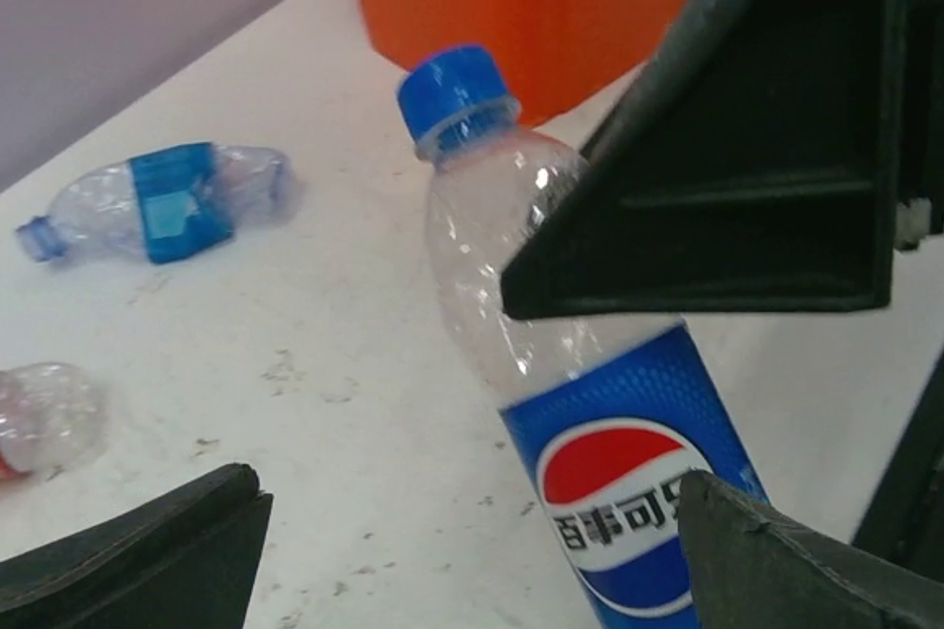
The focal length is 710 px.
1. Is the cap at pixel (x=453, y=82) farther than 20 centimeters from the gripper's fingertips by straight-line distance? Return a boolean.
False
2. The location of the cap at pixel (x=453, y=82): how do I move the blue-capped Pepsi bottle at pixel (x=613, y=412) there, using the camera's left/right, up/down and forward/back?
Left by 4.0 centimeters, up by 8.6 centimeters, forward by 0.9 centimeters.
